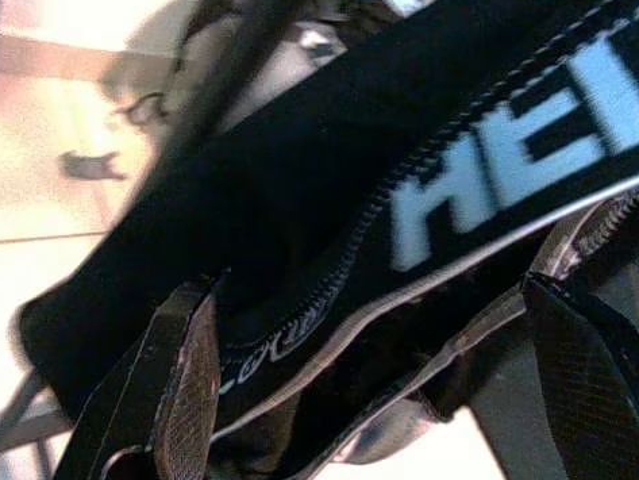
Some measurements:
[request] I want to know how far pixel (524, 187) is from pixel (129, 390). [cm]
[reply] 6.8 cm
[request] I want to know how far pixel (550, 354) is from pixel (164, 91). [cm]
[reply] 103.6 cm
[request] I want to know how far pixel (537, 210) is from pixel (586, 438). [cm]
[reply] 3.6 cm
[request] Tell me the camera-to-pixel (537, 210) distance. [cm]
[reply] 8.9 cm
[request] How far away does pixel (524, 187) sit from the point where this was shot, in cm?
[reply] 8.8 cm
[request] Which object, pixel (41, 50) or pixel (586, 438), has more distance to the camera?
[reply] Pixel (41, 50)
